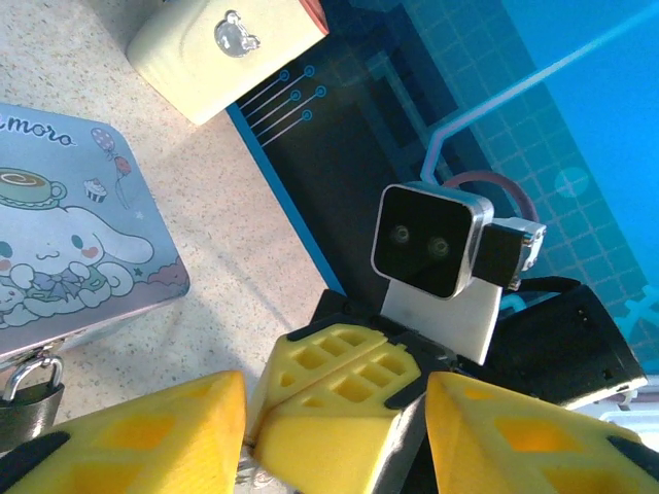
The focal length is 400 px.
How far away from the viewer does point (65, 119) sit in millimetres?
240

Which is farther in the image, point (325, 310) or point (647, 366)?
point (647, 366)

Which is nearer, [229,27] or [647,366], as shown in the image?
[229,27]

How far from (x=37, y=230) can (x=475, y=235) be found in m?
0.20

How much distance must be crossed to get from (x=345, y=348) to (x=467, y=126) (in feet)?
1.75

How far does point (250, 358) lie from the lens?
40.0cm

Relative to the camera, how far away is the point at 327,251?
2.287 ft

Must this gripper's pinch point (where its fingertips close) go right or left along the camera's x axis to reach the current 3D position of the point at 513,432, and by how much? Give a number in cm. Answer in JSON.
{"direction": "right", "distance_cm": 3.1}

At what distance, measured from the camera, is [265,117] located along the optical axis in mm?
675

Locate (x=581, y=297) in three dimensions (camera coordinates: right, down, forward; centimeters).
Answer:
(13.3, 2.7, 21.0)

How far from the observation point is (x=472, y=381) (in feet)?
0.27

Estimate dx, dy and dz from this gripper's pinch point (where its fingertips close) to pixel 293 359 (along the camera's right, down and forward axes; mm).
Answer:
(-13, 3, 37)

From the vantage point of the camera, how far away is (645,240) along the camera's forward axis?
555 mm

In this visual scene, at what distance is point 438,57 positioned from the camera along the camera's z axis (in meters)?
0.58

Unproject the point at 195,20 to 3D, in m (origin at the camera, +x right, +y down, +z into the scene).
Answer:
(-0.144, -0.242, 0.424)

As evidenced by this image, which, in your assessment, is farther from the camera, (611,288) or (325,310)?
(611,288)

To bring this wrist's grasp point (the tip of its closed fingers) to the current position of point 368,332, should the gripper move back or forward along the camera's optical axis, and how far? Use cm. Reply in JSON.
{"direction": "forward", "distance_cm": 6.3}

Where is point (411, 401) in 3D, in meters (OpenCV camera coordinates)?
(0.025, 0.047, 0.120)

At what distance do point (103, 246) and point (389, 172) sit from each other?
19.08 inches

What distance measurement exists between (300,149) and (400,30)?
0.770ft

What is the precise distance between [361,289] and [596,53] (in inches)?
18.75

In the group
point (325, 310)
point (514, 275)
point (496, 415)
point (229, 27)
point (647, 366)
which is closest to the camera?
point (496, 415)

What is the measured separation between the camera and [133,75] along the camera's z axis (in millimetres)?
452

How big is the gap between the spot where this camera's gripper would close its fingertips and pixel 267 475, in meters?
0.04

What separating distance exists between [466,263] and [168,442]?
12.8 cm

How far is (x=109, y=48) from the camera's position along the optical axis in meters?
0.44

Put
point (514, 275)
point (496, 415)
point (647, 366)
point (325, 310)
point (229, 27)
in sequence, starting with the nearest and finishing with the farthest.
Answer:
point (496, 415), point (514, 275), point (325, 310), point (229, 27), point (647, 366)
